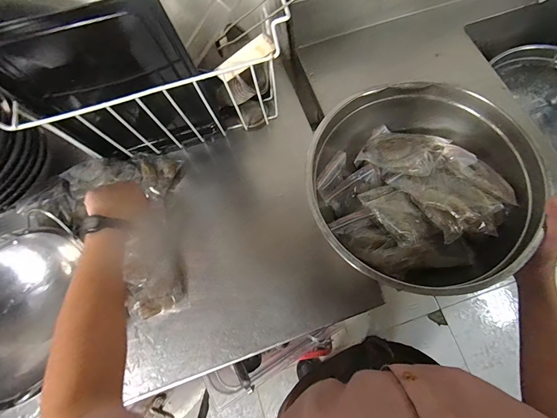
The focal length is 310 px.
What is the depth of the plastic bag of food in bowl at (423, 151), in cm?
51.3
